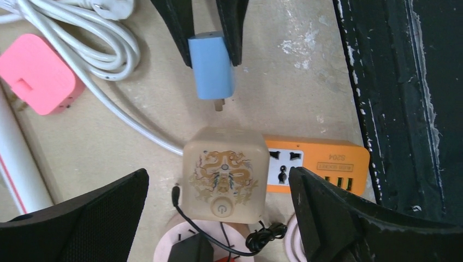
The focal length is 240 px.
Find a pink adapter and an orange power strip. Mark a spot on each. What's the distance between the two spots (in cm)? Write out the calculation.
Pink adapter: pixel (42, 80), depth: about 21.5 cm
Orange power strip: pixel (334, 158), depth: about 21.1 cm
Difference across the image: about 27.8 cm
Depth difference = 21.5 - 21.1 = 0.4 cm
Straight-line distance = sqrt(difference across the image^2 + depth difference^2) = sqrt(27.8^2 + 0.4^2) = 27.8 cm
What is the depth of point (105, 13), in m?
0.197
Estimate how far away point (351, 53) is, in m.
0.226
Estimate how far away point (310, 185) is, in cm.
12.5
